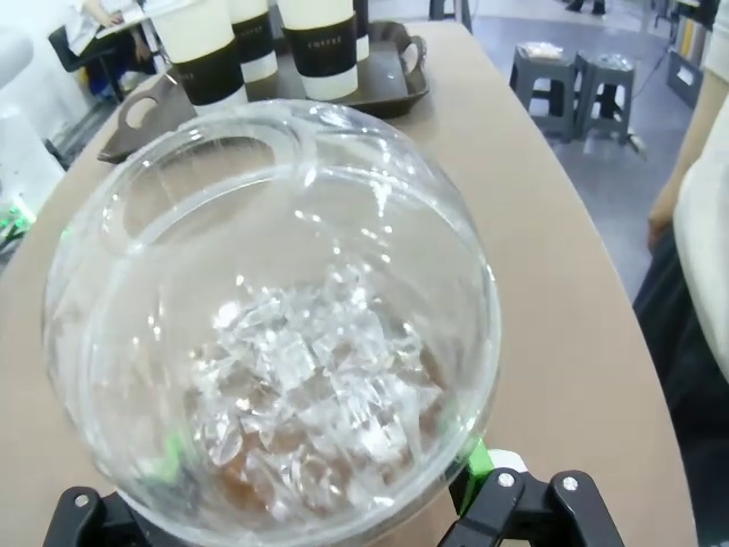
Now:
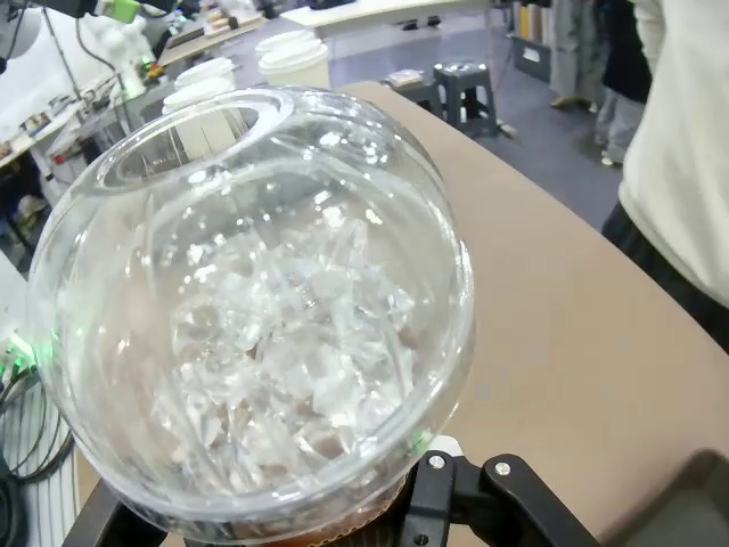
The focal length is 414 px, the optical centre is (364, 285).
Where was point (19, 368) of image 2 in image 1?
[18, 229]
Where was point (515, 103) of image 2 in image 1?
[652, 117]
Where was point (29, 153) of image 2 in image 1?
[139, 26]
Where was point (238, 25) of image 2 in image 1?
out of view
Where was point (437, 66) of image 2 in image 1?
[581, 51]
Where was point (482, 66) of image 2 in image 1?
[628, 66]
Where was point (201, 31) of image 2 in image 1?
out of view
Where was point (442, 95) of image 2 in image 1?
[578, 81]
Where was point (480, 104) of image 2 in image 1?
[616, 105]
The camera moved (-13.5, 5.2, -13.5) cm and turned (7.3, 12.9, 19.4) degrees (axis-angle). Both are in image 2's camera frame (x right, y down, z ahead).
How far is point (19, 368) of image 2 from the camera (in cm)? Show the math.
Match in image 1: (18, 229)
Lens distortion: too large to triangulate
Depth ~ 55.0 cm
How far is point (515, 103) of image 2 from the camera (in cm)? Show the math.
Match in image 1: (652, 117)
Lens distortion: too large to triangulate
Depth ~ 244.3 cm
